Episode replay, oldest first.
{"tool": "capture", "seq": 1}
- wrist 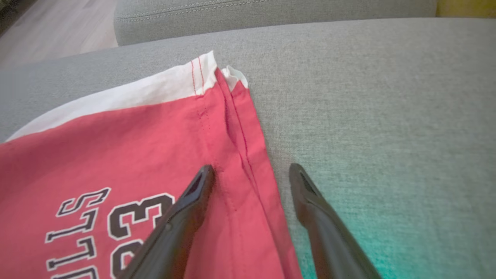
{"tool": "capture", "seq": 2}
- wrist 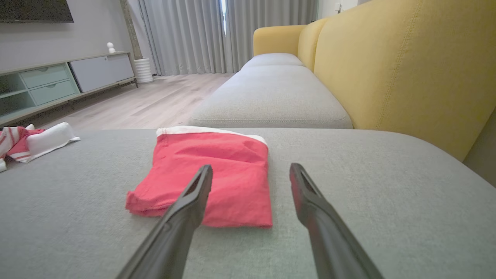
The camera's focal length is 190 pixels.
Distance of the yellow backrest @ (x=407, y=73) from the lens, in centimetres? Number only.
45.1
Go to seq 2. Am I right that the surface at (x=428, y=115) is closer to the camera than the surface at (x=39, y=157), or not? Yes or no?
no
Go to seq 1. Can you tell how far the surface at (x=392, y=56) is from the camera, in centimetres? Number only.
12.7
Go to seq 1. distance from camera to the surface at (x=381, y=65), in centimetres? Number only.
12.4
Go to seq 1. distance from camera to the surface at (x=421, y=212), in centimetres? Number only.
8.1
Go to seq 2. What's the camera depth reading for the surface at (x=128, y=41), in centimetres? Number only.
301.0
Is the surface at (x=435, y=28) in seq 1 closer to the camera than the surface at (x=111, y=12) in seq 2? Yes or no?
yes
